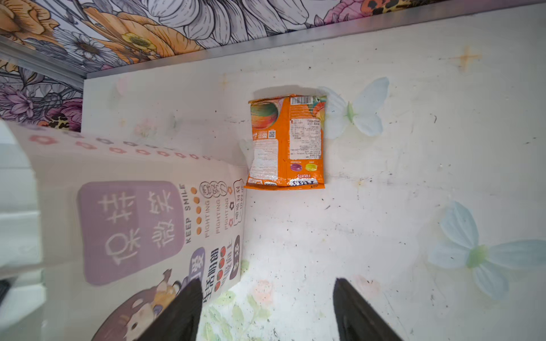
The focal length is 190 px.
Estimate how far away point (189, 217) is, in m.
0.216
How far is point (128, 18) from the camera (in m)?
0.363
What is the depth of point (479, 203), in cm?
24.1
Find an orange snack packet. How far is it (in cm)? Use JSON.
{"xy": [287, 117], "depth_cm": 30.3}
